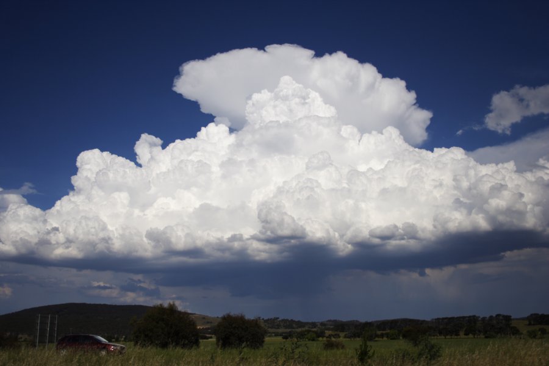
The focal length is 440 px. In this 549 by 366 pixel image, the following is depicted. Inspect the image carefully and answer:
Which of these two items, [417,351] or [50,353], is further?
[417,351]

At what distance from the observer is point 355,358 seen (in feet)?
62.7

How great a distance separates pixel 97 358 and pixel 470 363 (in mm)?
14679

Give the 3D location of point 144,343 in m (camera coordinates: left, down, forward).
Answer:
(15.06, 18.60, 51.16)

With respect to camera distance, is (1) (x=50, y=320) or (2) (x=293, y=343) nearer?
(2) (x=293, y=343)

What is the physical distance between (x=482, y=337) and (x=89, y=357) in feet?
260

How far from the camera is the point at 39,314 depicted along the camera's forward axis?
1009 inches

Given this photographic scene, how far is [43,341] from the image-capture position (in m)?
25.4

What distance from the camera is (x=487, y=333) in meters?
73.8

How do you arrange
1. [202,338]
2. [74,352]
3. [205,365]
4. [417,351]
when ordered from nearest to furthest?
[205,365], [74,352], [417,351], [202,338]

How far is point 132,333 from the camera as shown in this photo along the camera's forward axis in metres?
60.2

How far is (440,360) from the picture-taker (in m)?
18.2

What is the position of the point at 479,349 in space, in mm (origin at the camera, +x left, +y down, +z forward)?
(-10363, 8448, 22297)

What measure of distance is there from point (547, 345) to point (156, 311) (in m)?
49.1

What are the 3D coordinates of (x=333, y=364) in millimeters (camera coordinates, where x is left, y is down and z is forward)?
(-2501, 7631, 18516)

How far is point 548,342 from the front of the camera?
86.6 ft

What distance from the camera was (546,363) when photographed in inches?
722

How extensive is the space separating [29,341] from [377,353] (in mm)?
26495

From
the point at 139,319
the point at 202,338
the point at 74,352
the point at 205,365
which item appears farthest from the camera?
the point at 202,338

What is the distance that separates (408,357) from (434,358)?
1.28 metres

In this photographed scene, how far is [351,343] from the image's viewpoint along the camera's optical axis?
244 ft

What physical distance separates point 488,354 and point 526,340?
371 inches

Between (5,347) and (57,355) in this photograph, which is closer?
(57,355)
